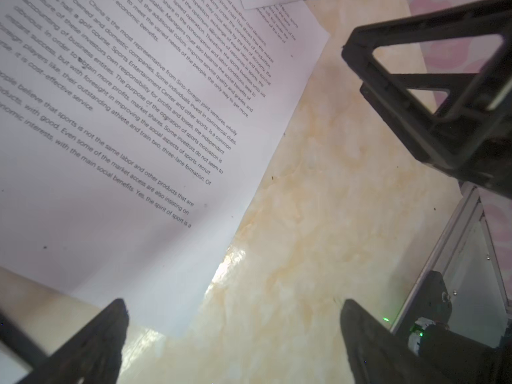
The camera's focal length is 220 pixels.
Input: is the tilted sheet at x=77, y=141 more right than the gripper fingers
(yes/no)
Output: No
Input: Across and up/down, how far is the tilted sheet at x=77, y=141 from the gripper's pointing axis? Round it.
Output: Left 9cm, up 5cm.
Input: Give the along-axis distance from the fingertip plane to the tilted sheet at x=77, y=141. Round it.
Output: Roughly 7cm.
